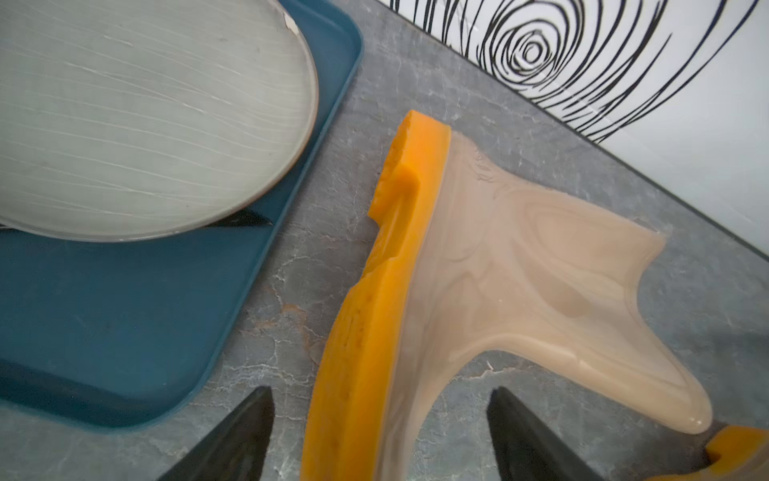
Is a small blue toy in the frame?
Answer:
No
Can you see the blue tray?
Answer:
Yes
